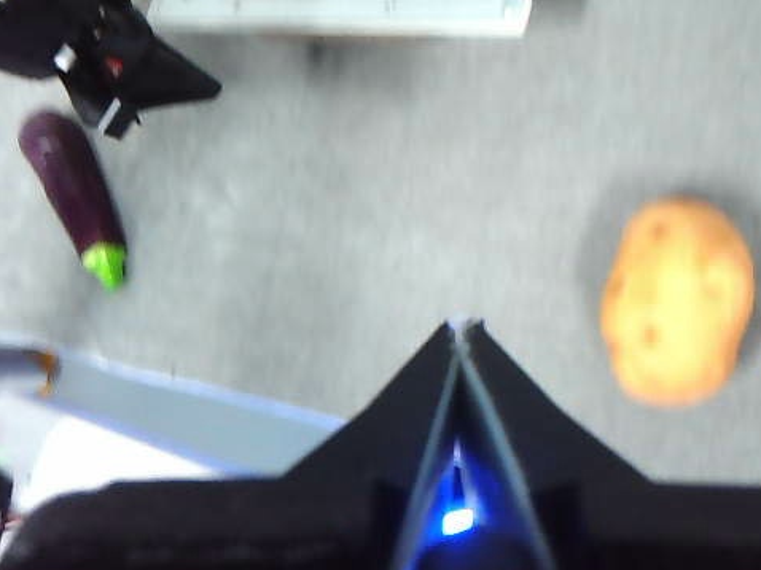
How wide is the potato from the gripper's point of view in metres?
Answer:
0.065 m.
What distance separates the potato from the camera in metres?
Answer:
0.313 m.
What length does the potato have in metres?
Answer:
0.096 m.
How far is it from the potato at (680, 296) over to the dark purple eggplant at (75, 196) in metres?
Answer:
0.448 m.
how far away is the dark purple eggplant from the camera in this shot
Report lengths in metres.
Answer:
0.538 m.
